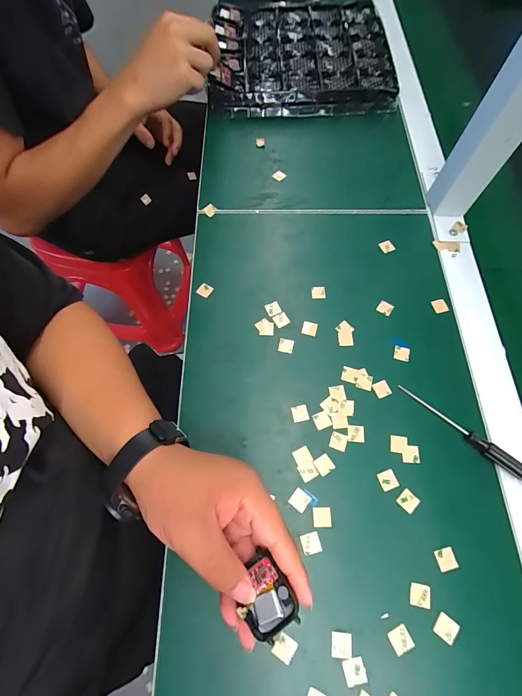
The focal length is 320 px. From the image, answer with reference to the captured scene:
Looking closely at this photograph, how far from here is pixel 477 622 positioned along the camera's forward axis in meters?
0.25

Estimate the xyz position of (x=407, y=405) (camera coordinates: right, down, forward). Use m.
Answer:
(0.145, 0.057, 0.320)

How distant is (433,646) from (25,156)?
26.76 inches

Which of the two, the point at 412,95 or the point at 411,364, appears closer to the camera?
the point at 411,364

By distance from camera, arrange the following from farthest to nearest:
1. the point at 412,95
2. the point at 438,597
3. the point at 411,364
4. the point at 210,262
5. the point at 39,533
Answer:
the point at 412,95 → the point at 210,262 → the point at 411,364 → the point at 438,597 → the point at 39,533

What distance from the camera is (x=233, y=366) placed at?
0.34 m

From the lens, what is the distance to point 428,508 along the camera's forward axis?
0.28 metres

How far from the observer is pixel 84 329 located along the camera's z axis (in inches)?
12.49

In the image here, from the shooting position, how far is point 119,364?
320 millimetres

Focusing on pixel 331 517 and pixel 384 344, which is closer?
pixel 331 517

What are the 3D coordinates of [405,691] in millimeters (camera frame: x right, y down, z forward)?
(107, 254, 238)

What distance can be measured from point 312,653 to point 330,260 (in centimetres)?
37.0

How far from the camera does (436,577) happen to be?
266 millimetres

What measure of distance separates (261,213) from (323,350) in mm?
202

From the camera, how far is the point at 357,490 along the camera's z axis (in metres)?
0.29

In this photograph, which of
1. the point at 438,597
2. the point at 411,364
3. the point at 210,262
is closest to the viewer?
the point at 438,597

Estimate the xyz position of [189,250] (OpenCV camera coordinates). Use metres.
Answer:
(-0.261, -0.356, 1.182)

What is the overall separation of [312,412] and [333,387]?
0.03 meters

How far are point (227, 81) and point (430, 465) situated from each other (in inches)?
22.46

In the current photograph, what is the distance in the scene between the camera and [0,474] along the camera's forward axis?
0.701ft

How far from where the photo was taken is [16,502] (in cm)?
23.0

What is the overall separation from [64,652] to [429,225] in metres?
0.57
